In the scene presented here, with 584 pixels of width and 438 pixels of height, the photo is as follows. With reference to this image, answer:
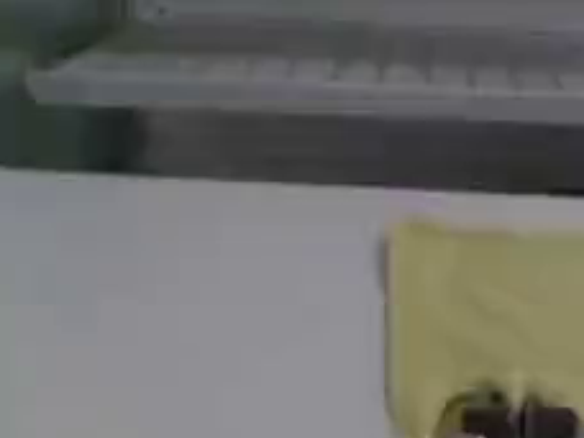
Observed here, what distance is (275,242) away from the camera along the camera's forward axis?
46.9 centimetres

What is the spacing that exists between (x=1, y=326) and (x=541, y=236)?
0.27 meters

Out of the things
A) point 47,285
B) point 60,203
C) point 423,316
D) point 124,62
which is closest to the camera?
point 423,316

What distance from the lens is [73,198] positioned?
530mm

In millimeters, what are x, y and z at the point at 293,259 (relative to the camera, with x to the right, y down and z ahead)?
(3, 21, 449)

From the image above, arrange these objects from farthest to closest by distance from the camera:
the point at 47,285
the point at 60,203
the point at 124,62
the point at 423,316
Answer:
the point at 124,62 → the point at 60,203 → the point at 47,285 → the point at 423,316

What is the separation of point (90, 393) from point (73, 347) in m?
0.04

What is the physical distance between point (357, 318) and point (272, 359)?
0.05m

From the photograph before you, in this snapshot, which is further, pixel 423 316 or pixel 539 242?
pixel 539 242

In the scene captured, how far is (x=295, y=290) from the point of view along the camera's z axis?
1.363 feet

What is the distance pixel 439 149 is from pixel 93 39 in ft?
1.77

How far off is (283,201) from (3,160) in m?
0.67

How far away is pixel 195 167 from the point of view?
4.736ft

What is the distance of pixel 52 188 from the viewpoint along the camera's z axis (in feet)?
1.80

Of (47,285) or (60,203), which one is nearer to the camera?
(47,285)

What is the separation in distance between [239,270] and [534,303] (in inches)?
5.81

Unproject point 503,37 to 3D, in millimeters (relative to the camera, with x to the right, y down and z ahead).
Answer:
(331, -286, 1290)

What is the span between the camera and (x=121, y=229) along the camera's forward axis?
19.24 inches

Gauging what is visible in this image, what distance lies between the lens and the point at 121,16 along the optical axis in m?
1.39

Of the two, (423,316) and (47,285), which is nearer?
(423,316)

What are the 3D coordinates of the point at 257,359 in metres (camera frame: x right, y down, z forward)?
(-0.012, 0.058, 0.361)

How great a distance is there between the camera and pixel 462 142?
1355 millimetres

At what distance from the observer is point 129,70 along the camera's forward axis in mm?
1121
